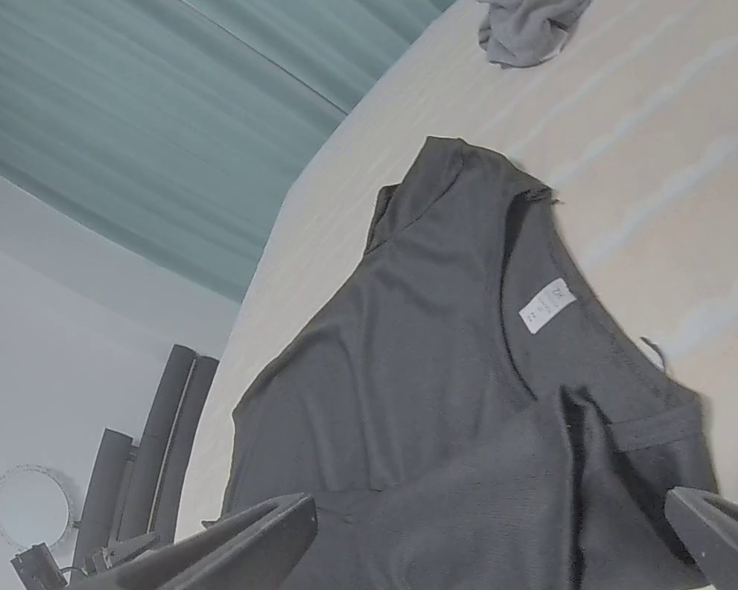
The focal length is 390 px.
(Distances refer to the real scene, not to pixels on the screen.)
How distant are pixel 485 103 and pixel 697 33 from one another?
0.246 meters

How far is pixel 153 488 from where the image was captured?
1.961 m

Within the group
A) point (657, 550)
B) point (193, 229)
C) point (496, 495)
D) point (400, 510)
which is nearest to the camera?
point (657, 550)

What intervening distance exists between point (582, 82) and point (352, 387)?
33.4 centimetres

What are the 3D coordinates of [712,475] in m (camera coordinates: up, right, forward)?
(-0.066, 0.118, 0.093)

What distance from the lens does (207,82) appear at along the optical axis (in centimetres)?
167.6

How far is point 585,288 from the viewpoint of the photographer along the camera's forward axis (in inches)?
7.19

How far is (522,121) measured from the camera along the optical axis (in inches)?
12.46

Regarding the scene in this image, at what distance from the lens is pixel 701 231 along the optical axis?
0.135 metres

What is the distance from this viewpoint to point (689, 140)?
0.518 feet

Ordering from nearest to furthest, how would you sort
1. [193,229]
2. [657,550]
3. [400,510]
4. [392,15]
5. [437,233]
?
[657,550], [400,510], [437,233], [392,15], [193,229]

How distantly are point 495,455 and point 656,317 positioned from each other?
10.4 centimetres

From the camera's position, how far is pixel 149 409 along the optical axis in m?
2.253

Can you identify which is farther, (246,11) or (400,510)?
(246,11)

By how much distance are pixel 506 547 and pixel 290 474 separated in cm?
28.6

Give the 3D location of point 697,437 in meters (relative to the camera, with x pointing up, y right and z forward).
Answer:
(-0.053, 0.117, 0.101)

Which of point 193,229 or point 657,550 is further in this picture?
point 193,229

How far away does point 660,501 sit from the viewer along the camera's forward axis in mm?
104

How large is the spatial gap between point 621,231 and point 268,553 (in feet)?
0.692

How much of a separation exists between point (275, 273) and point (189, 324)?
190.2cm

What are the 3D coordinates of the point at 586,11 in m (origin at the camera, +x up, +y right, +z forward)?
(0.321, 0.216, 0.322)

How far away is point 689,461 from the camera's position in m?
0.100

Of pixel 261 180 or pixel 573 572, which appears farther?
pixel 261 180
